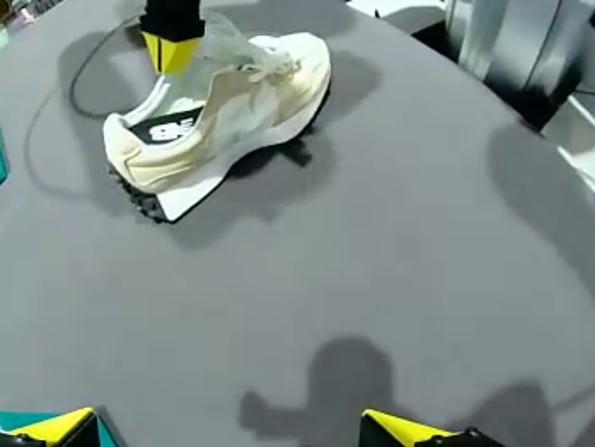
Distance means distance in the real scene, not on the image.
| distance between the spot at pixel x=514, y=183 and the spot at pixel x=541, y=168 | 61 millimeters. |
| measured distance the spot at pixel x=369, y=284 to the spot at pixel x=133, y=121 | 275 millimeters. |
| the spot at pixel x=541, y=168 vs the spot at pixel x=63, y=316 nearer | The spot at pixel x=63, y=316. |
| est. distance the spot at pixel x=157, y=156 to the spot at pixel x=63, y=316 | 204 millimeters. |
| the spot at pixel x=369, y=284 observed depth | 323 millimeters. |
